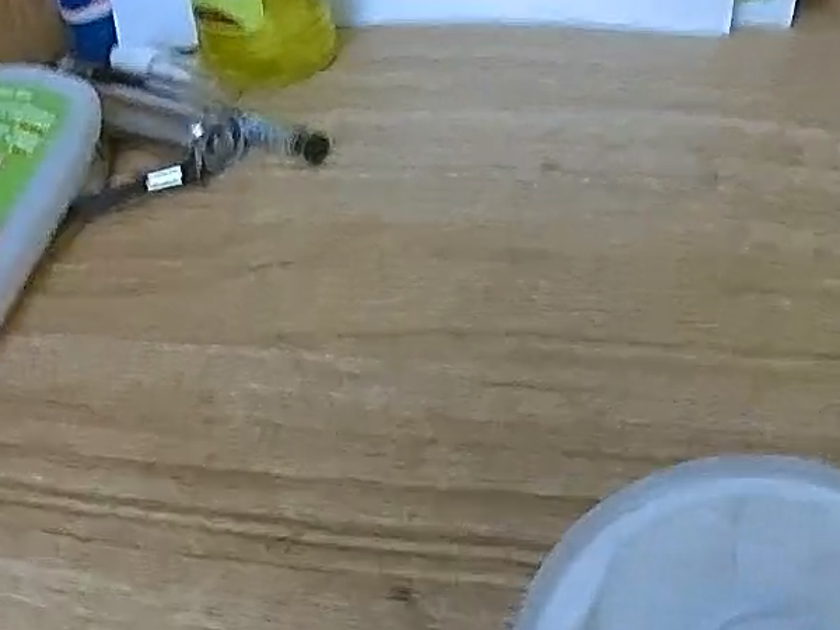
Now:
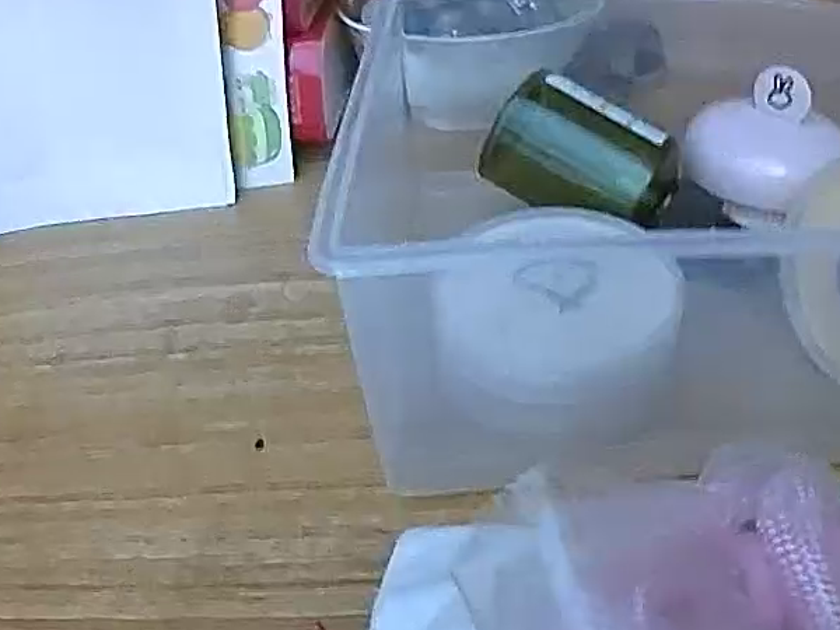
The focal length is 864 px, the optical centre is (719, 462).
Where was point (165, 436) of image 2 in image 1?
[745, 279]
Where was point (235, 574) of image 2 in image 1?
out of view
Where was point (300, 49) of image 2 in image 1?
out of view
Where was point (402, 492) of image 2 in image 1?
out of view
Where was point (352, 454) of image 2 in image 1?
out of view
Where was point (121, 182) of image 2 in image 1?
out of view
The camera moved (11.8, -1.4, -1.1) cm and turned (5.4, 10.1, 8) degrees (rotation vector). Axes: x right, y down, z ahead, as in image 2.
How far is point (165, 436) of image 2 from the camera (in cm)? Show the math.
Match in image 1: (745, 279)
Lens distortion: too large to triangulate
Estimated depth ≈ 19.9 cm
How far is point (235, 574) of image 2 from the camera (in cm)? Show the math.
Match in image 1: out of view, so can't triangulate
Estimated depth ≈ 17.7 cm
